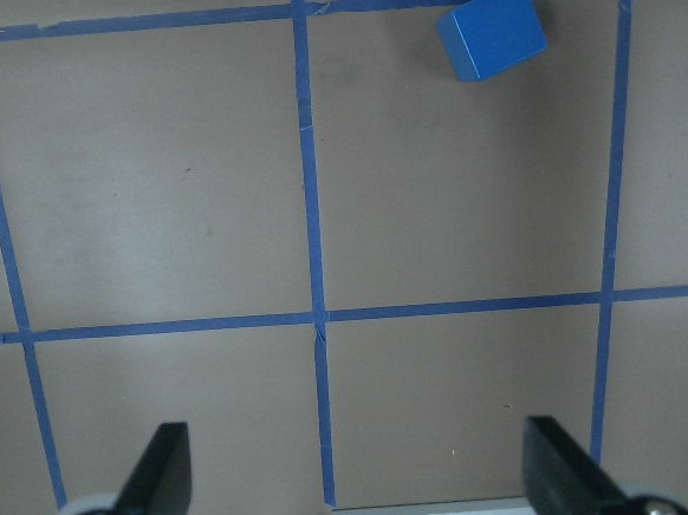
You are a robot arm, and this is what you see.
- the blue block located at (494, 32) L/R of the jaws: right
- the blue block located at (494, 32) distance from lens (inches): 13.9
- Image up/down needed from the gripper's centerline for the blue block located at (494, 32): up
